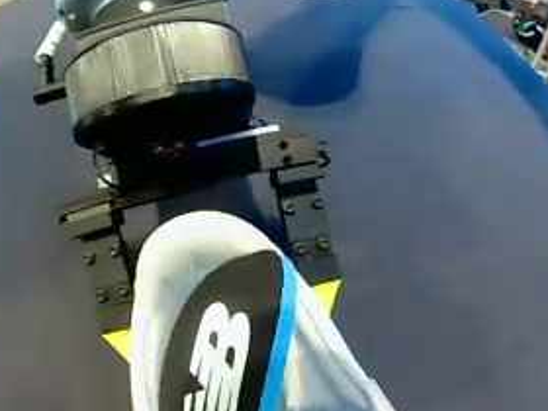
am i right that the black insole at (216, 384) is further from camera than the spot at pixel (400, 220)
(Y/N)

N

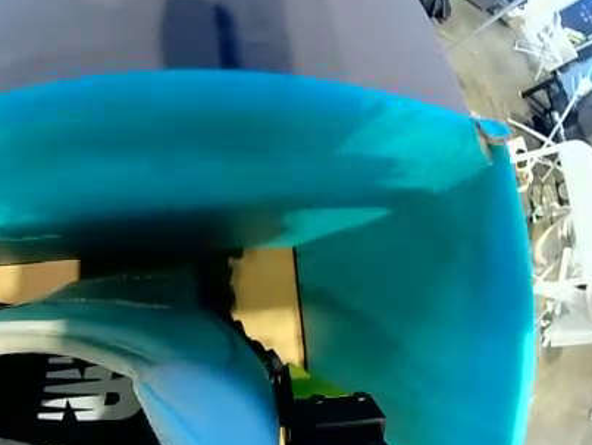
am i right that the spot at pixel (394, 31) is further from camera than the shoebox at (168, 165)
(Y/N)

Y

